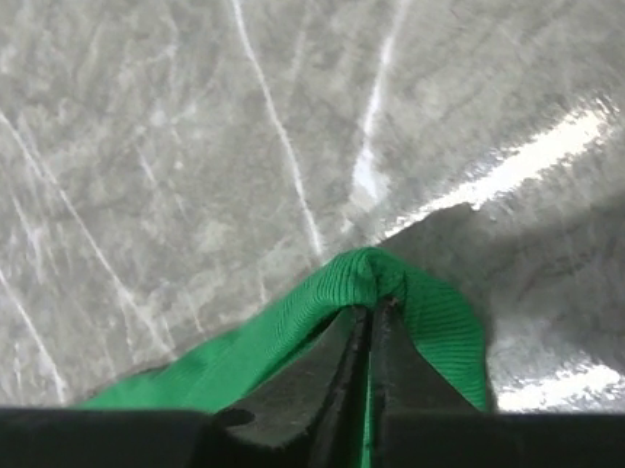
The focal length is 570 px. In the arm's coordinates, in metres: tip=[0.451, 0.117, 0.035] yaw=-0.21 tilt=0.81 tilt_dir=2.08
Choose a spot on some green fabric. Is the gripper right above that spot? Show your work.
Green fabric: at (214, 374)
Spot straight below the gripper: (417, 289)
Gap right in the image ≈ -0.091 m
Gap up in the image ≈ -0.055 m
Image right, in the arm's axes = (cos(yaw), sin(yaw)) = (cos(-0.21), sin(-0.21)) = (0.978, -0.208)
Image up, in the arm's axes = (-sin(yaw), cos(yaw)) = (0.208, 0.978)
Move = gap right · image right + gap up · image up = -0.091 · (0.978, -0.208) + (-0.055) · (0.208, 0.978) = (-0.100, -0.035) m
New position = tip + move = (0.451, 0.117) + (-0.100, -0.035) = (0.351, 0.082) m
Distance to move = √((-0.100)² + (-0.035)²) = 0.106 m
Lined up (within 0.02 m)? 0.106 ≥ 0.02, so no
